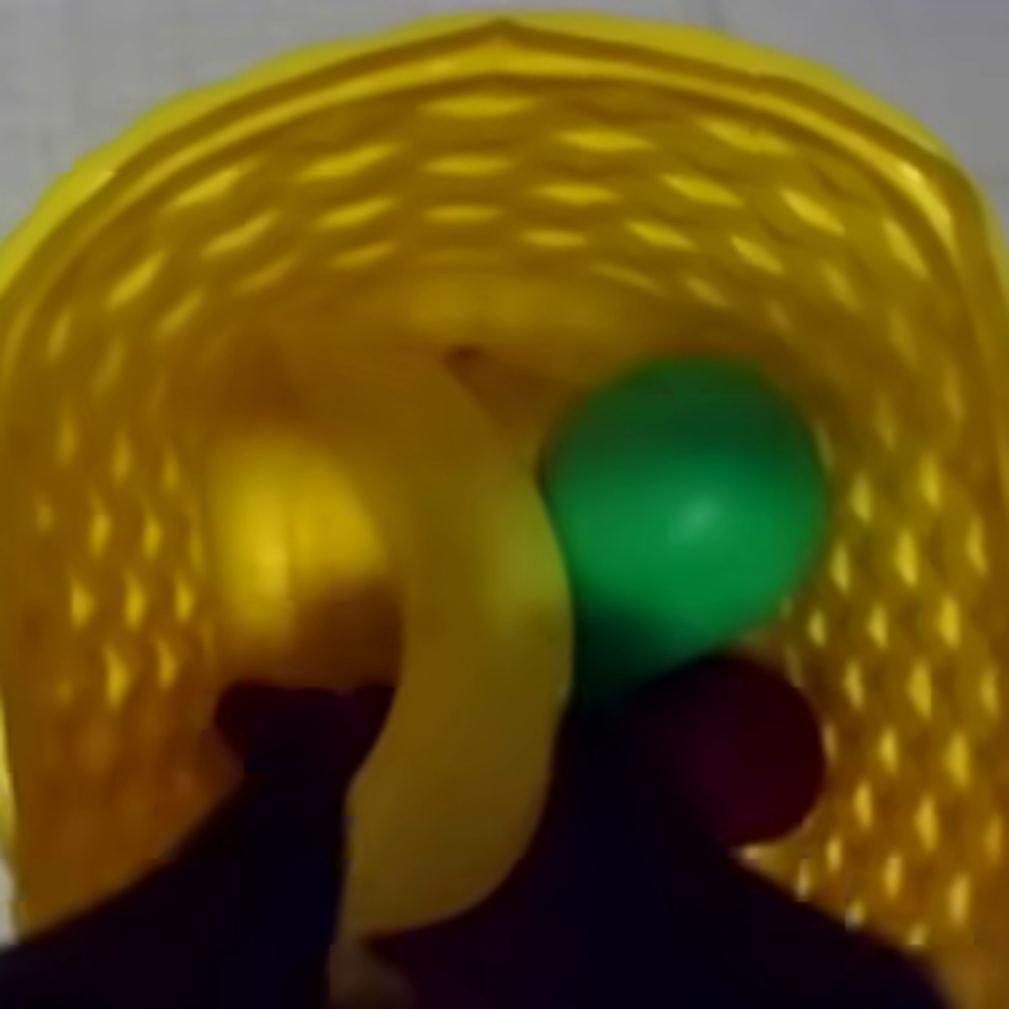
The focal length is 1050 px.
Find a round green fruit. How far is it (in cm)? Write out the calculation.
Location: (685, 513)
Edge pixels: (664, 358), (712, 649)
Size in the image = √((712 − 664)² + (649 − 358)²) = 295 px
Actual size ≈ 5.9 cm
Depth = focal length × actual size ÷ size in the image = 1050 × 5.9 ÷ 295 = 21.0 cm
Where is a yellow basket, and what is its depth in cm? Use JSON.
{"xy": [87, 567], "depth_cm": 16.7}
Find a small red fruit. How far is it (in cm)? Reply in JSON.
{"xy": [758, 758], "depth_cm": 20.9}
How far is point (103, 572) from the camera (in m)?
0.171
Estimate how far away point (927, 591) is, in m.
0.194
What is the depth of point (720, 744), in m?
0.209
